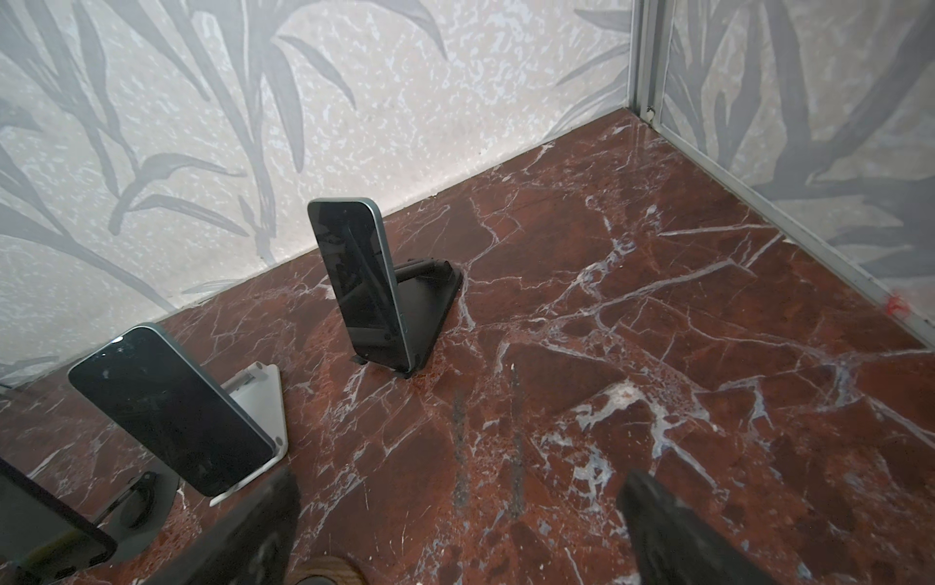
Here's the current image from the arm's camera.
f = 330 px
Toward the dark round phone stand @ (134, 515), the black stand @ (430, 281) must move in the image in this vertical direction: down.
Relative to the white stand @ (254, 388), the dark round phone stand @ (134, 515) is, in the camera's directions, 10 centimetres to the left, 11 centimetres down and 3 centimetres back.
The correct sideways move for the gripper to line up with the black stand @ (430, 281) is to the left.
